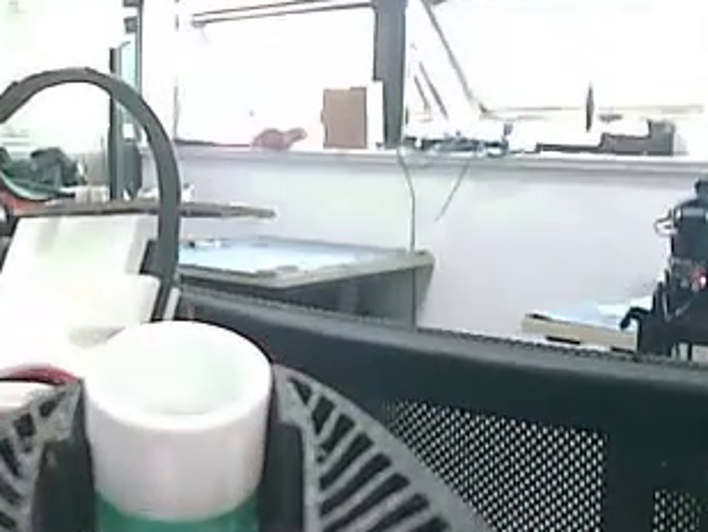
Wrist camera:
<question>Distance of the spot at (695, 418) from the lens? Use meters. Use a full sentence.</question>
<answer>The distance from the camera to the spot at (695, 418) is 0.462 m.</answer>
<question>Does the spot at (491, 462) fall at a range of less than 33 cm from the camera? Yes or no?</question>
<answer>No</answer>
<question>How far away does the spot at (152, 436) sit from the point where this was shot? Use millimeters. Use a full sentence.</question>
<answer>The distance between the lens and the spot at (152, 436) is 118 mm.</answer>
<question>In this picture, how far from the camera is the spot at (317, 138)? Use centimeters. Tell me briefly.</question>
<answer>The spot at (317, 138) sits 410.8 cm from the camera.</answer>
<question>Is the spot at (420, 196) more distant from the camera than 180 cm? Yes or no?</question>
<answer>Yes</answer>
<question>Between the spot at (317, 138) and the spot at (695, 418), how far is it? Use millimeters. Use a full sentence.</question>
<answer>The vector from the spot at (695, 418) to the spot at (317, 138) has a length of 3702 mm.</answer>
